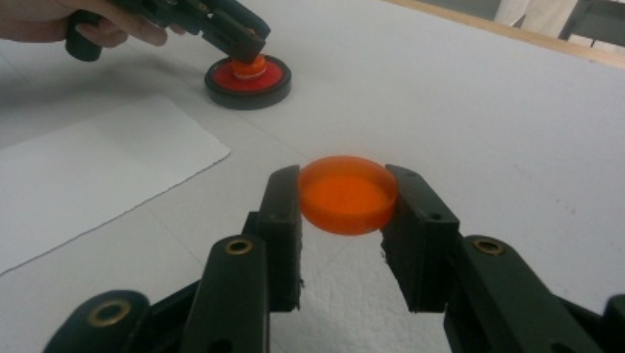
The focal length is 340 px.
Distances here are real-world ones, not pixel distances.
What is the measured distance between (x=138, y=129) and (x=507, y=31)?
0.441m

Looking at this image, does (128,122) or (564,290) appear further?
(128,122)

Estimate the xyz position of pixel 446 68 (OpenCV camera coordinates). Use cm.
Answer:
(12.4, -10.0, 30.7)

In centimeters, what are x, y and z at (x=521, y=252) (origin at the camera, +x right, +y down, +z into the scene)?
(10.6, 3.8, 16.8)

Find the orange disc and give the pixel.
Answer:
(346, 194)

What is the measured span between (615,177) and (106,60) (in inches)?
15.98

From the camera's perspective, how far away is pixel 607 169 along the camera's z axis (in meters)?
0.214

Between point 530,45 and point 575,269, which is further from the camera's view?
point 530,45

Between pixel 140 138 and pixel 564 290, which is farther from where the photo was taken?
pixel 140 138

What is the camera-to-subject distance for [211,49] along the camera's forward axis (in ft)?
1.068

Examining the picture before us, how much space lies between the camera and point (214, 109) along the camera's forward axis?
25.2 cm

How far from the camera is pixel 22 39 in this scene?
0.790 feet

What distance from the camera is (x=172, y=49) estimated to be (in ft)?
1.060

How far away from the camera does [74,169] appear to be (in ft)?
0.668

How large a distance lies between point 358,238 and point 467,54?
0.254m

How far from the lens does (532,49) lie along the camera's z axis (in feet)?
1.109

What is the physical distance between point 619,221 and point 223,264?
223 mm

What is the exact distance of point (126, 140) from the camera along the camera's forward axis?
224 millimetres
